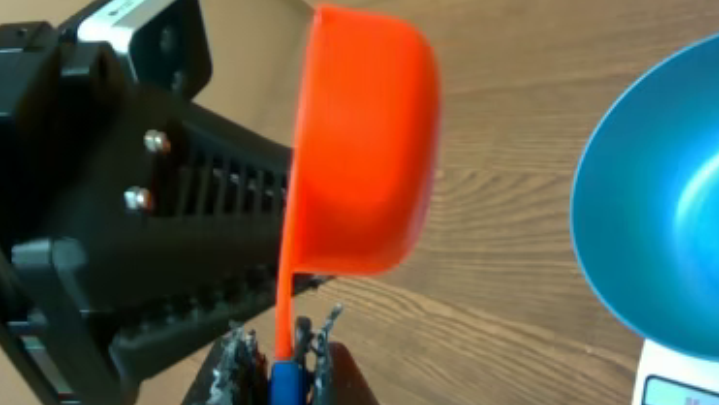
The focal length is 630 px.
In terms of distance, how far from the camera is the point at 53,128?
146 mm

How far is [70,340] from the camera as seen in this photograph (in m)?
0.150

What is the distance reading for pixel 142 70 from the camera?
0.196m

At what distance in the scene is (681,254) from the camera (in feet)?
1.207

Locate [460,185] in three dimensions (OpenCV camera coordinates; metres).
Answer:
(0.091, -0.017, 0.593)

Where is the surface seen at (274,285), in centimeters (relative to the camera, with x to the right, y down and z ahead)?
(-2.2, 2.1, 16.3)

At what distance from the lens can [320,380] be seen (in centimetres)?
8.0

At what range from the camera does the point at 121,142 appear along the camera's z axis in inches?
6.11

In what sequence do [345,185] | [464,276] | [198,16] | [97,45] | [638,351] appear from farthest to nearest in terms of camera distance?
[464,276] → [638,351] → [198,16] → [97,45] → [345,185]

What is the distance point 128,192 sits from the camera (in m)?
0.145

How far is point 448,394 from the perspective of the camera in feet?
1.672

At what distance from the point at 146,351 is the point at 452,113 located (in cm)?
52.1

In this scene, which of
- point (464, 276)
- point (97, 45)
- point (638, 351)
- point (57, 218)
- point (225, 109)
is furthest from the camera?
point (225, 109)

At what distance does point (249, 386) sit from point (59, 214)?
8.3cm

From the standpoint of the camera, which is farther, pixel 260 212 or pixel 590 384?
pixel 590 384

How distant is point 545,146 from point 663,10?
136mm

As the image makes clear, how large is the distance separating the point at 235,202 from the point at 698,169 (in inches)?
12.17

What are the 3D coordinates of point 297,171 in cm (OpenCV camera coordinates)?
(-1.1, -0.5, 10.8)

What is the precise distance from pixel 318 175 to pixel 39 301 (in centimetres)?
7.8

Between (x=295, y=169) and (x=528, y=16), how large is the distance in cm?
56.4

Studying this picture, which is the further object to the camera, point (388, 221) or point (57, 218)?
point (57, 218)

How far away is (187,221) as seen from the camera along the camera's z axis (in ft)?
0.482

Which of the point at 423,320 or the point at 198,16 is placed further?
the point at 423,320
